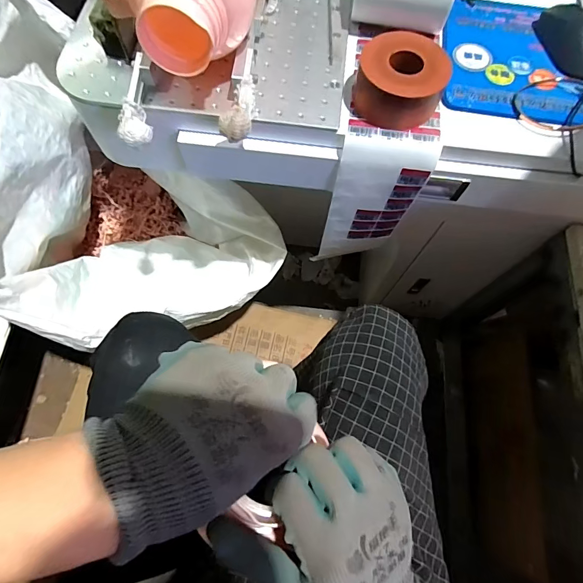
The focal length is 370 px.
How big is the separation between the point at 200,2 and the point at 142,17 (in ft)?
0.182

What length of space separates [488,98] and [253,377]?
45.2 centimetres

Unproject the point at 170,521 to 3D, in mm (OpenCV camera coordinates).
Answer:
(-60, 114, 179)

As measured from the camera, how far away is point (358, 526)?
21.8 centimetres

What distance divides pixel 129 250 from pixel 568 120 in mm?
766

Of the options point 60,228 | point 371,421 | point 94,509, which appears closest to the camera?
point 94,509

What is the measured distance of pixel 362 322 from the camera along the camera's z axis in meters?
0.439

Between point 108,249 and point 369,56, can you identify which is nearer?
point 369,56

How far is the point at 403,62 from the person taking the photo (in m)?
0.401

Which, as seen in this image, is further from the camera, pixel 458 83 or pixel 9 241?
pixel 9 241

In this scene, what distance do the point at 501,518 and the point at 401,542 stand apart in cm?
62.9

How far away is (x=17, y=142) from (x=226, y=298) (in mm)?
433

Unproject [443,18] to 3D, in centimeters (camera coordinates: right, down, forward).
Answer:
(18.1, -32.5, 44.4)

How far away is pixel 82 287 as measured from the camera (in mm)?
738

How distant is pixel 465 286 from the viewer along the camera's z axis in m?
0.835

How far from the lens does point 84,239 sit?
3.322ft

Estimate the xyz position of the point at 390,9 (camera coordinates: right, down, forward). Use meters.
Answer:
(0.119, -0.340, 0.448)

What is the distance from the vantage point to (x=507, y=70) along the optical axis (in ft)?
1.512

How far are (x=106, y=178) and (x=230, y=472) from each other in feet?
3.493

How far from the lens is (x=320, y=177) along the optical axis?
47.1 cm

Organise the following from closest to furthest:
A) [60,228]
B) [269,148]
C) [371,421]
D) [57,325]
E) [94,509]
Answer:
[94,509] < [371,421] < [269,148] < [57,325] < [60,228]

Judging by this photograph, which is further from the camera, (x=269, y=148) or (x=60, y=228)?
(x=60, y=228)

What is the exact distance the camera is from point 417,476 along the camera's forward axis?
0.380 metres
